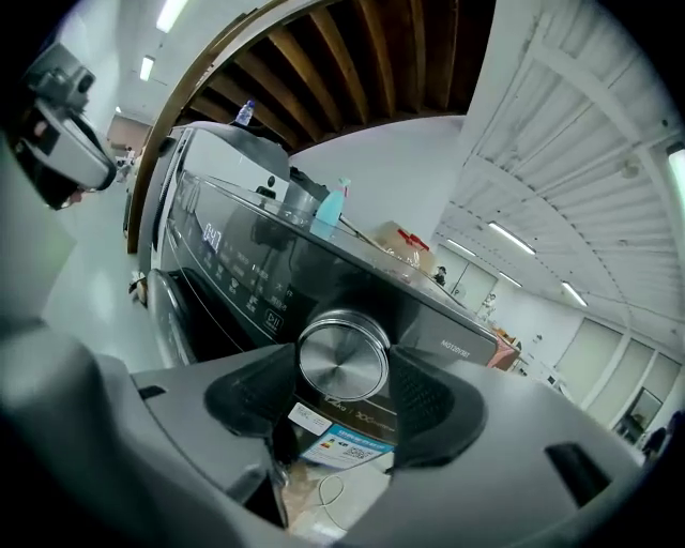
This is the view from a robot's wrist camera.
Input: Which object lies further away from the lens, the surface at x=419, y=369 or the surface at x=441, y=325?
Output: The surface at x=441, y=325.
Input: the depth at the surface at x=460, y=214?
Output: 364.6 cm.
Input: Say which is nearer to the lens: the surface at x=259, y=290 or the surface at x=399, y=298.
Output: The surface at x=399, y=298.
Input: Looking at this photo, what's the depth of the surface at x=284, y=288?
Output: 11.7 cm.
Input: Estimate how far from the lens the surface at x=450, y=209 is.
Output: 374.0 cm.
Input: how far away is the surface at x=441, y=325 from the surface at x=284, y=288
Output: 11.3 cm.
